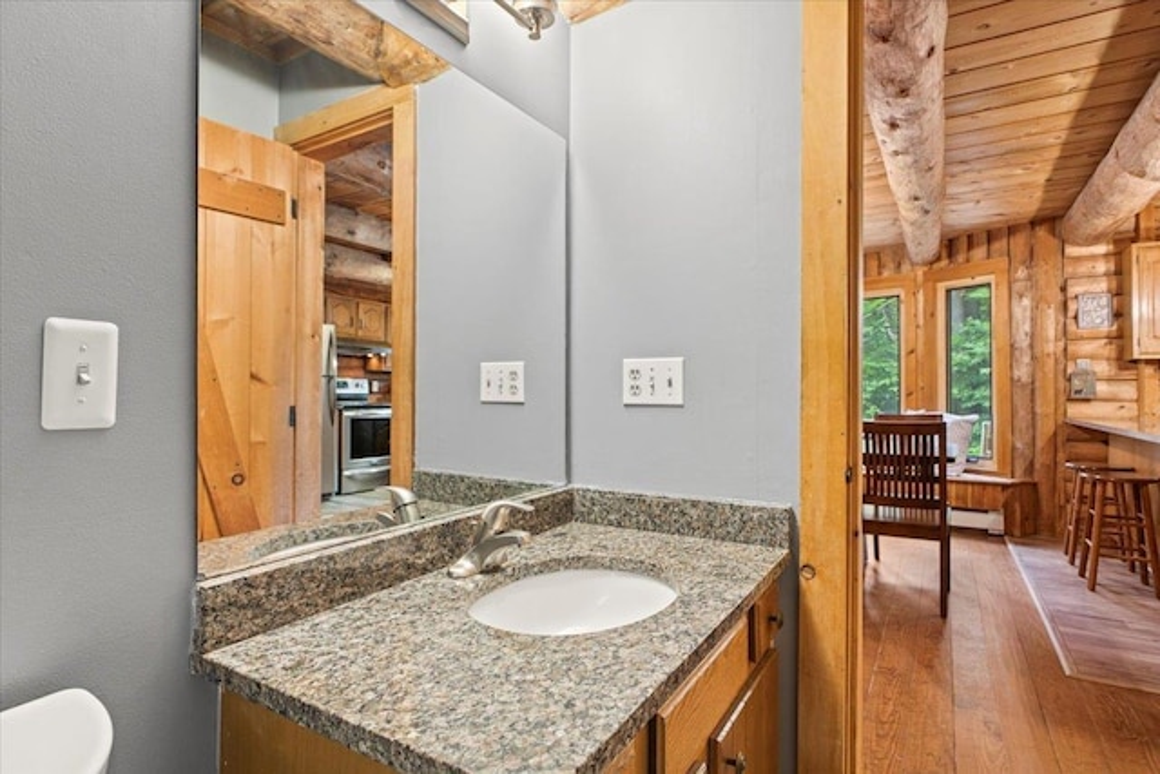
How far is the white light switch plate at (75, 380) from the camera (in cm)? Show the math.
Opposite edges: (79, 319), (79, 430)
Physical size: about 12.3 cm
Apparent size = 430 - 319 = 111 px
Focal length: about 630 px
Distance from the camera = focal length * physical size / apparent size = 630 * 12.3 / 111 = 69.8 cm
